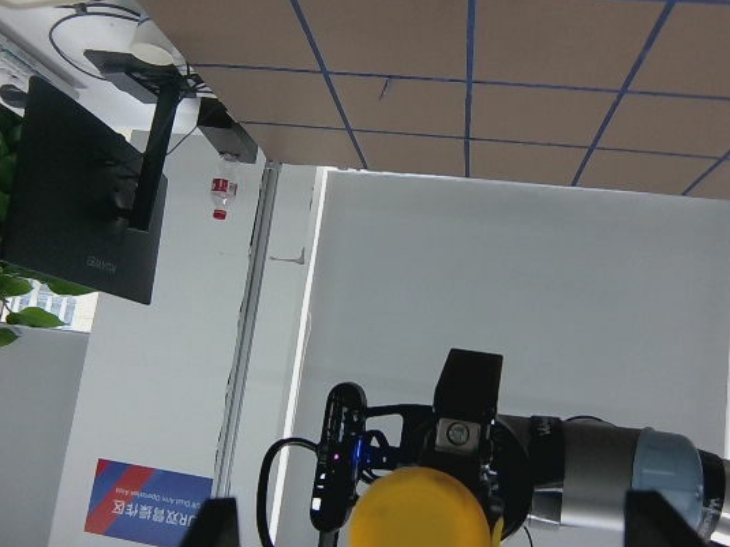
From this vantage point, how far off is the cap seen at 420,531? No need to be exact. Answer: 0.27 m
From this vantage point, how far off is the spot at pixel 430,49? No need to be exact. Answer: 0.94 m
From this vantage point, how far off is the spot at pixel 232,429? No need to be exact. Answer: 1.44 m
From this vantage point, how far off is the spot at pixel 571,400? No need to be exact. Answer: 2.44 m
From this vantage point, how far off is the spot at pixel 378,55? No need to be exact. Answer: 0.98 m
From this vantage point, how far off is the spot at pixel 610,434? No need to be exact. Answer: 0.47 m
